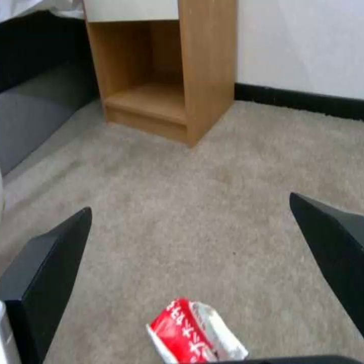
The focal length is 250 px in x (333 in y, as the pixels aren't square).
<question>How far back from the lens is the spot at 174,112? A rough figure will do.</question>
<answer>30 in</answer>
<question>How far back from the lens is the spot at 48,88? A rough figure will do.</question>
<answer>35 in</answer>
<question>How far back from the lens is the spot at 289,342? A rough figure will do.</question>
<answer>15 in</answer>
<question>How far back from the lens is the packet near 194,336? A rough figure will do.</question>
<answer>14 in</answer>
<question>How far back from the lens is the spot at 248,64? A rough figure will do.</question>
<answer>35 in</answer>
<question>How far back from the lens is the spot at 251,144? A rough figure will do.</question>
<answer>29 in</answer>
